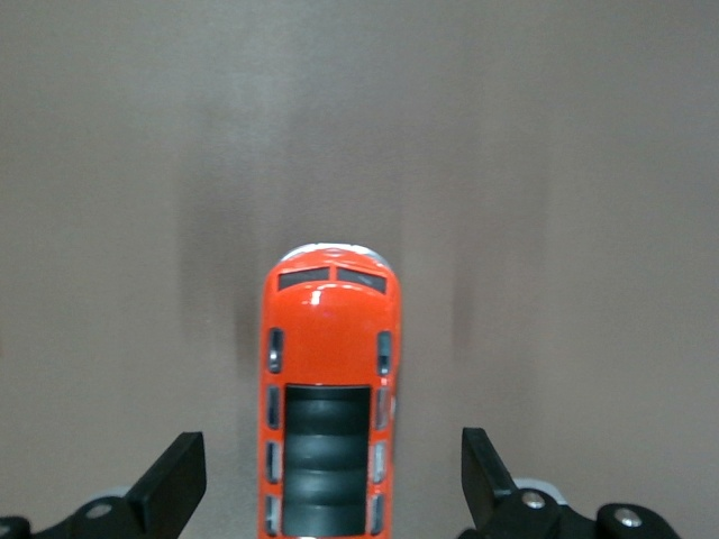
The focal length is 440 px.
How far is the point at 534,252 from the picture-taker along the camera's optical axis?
188mm

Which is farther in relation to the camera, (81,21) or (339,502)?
(81,21)

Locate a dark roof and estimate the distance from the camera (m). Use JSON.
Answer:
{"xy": [326, 462], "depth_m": 0.132}

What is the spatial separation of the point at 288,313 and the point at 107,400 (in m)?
0.11

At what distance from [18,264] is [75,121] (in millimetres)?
63

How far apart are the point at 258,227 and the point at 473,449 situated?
11.7 centimetres

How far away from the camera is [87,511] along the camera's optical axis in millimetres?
102

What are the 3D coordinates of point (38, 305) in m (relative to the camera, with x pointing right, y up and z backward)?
(-0.133, -0.013, -0.177)

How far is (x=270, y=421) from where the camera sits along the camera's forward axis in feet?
0.44

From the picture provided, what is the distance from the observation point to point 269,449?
0.13m

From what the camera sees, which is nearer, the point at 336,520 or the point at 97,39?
the point at 336,520

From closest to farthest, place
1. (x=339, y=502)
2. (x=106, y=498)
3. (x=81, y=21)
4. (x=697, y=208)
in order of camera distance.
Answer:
(x=106, y=498) → (x=339, y=502) → (x=81, y=21) → (x=697, y=208)

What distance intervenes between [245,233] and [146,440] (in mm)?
98

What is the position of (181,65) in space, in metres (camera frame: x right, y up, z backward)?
(-0.073, 0.084, -0.175)

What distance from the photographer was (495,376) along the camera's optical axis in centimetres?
19.1

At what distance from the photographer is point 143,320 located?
0.591 feet

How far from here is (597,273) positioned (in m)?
0.19

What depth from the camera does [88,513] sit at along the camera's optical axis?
0.10m
